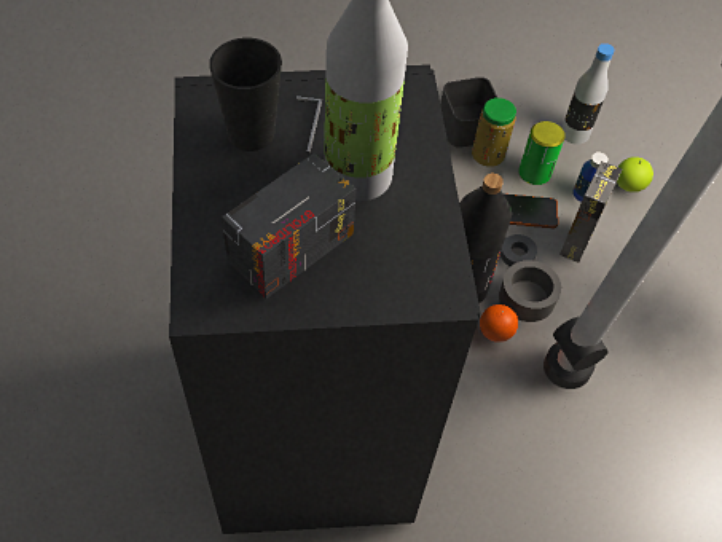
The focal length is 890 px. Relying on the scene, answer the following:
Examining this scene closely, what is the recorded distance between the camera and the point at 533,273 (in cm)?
168.5

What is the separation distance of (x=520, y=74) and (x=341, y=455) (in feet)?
3.75

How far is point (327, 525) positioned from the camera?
1.41m

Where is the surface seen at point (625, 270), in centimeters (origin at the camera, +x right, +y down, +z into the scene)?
(38.4, 0.0, 133.4)

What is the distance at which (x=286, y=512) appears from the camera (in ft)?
4.41

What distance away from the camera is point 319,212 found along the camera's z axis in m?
0.87

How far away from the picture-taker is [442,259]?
94.0cm

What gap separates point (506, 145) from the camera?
1.81 metres

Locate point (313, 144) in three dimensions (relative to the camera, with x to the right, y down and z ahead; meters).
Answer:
(-0.055, -0.144, 1.020)

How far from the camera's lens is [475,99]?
1.94 m

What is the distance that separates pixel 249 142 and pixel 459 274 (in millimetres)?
278

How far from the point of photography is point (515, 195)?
5.942ft

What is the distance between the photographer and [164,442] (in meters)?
1.49

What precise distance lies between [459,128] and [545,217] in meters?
0.25

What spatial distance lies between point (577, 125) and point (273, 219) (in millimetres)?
1153

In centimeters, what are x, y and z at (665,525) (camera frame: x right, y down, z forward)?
(48.7, 40.8, 146.0)
